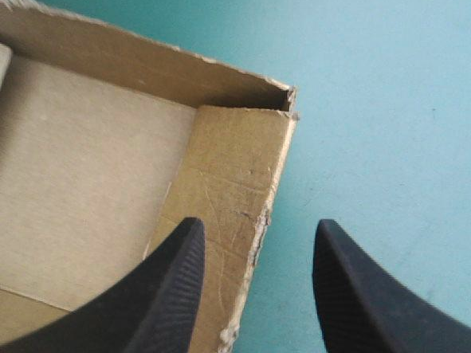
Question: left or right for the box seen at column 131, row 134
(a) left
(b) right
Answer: (a) left

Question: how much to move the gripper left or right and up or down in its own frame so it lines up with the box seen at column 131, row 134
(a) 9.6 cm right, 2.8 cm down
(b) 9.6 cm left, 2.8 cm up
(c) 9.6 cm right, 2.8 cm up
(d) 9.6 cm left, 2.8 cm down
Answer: (d) 9.6 cm left, 2.8 cm down

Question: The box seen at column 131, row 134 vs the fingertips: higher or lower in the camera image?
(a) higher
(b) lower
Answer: (a) higher

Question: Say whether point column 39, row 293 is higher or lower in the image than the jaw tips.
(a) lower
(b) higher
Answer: (a) lower

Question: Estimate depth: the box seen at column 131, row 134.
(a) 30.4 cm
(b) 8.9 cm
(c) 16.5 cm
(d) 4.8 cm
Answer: (a) 30.4 cm

